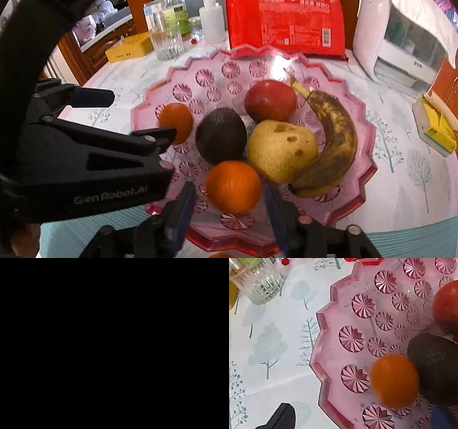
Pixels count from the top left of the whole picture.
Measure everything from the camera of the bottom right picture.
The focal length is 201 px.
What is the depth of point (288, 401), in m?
0.236
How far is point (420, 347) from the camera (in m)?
0.176
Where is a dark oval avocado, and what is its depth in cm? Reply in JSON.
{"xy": [442, 369], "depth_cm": 15.6}
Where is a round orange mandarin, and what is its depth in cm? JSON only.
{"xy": [394, 379], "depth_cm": 15.5}
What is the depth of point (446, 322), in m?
0.185
